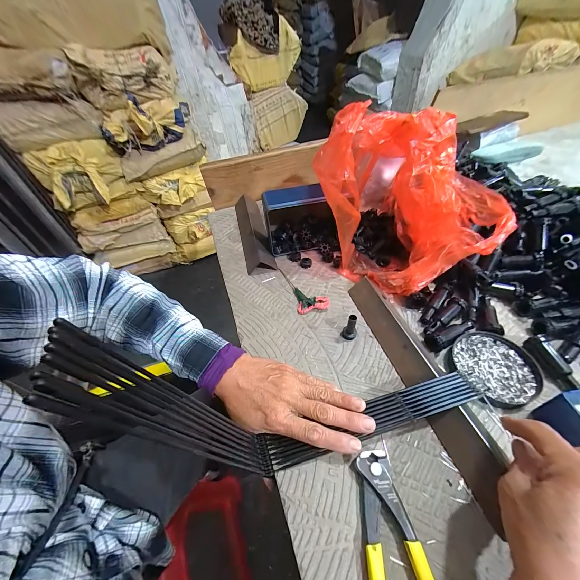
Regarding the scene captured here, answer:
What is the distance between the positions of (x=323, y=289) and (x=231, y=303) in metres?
0.141

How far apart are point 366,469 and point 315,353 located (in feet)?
0.428

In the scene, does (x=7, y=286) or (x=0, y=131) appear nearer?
(x=7, y=286)

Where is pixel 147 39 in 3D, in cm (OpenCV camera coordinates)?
(-72.5, -127.3, 132.6)

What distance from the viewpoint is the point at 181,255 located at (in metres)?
1.842

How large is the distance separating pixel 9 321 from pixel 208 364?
172 millimetres

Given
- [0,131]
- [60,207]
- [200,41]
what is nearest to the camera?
[0,131]

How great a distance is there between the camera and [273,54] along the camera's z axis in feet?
6.681

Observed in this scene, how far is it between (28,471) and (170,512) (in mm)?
312

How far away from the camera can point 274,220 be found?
0.496 meters

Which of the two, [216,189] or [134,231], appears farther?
[134,231]

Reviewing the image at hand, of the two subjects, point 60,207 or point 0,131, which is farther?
point 60,207

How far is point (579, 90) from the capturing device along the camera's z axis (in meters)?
0.748

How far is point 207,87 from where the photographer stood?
78.02 inches

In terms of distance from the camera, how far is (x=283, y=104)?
217.2cm

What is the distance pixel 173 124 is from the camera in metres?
1.374

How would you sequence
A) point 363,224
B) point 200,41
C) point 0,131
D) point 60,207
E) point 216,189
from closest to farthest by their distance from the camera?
1. point 363,224
2. point 216,189
3. point 0,131
4. point 60,207
5. point 200,41

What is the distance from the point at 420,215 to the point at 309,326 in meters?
0.220

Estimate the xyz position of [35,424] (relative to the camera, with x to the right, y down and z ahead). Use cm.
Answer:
(-22.4, 11.8, 22.9)

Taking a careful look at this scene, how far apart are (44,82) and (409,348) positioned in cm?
172.4

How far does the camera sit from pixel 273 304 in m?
0.389

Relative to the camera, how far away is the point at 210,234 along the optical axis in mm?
1830

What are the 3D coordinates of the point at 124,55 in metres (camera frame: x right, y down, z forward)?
(-0.769, -1.090, 1.212)
